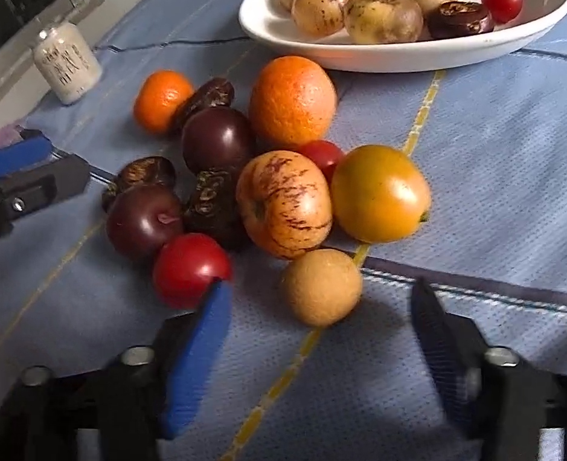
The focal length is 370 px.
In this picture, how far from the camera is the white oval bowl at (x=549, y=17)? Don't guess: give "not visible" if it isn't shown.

5.3 in

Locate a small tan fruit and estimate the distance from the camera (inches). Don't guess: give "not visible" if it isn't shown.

(x=320, y=287), 4.9 in

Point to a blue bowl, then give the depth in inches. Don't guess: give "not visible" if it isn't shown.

not visible

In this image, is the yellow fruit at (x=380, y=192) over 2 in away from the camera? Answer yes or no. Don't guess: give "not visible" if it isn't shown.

yes

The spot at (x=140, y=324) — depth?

6.4 in

